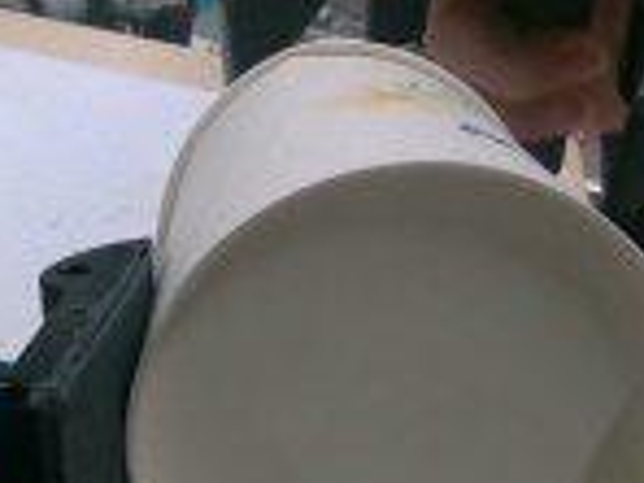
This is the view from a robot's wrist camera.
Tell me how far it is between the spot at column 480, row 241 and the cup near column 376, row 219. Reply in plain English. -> About 0.9 cm.
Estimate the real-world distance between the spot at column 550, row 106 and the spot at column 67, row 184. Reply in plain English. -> Looks like 25.3 cm.
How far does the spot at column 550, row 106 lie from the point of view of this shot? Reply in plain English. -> 26.8 cm, roughly.
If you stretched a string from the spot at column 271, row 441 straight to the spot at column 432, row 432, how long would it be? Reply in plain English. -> ~1.4 cm
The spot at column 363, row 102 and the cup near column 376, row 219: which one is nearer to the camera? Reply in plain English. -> The cup near column 376, row 219 is nearer.
